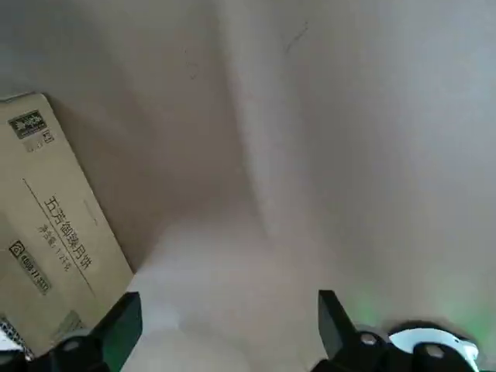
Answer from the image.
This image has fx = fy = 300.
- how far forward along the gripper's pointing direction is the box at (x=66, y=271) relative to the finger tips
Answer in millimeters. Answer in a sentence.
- The axial distance from the jaws to the box at (x=66, y=271) is 248 mm.
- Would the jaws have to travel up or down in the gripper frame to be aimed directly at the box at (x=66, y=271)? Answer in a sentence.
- In the gripper's frame, pointing straight at the box at (x=66, y=271) requires the gripper to move down.
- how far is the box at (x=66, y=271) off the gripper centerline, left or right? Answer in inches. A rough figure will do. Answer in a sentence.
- The lateral shift required before the jaws line up with the box at (x=66, y=271) is 10 in left.
